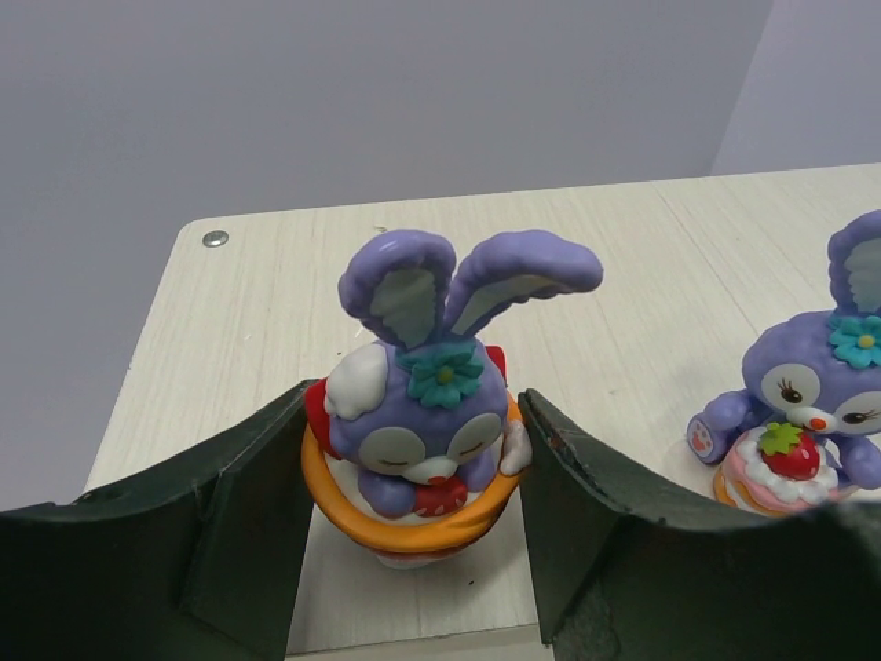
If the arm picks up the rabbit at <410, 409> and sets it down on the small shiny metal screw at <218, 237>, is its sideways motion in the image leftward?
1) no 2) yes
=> 2)
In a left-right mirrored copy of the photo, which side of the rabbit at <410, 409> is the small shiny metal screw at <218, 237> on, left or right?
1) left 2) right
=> 2)
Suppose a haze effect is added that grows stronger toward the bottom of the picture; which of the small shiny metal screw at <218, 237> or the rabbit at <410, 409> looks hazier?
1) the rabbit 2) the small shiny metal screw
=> 1)
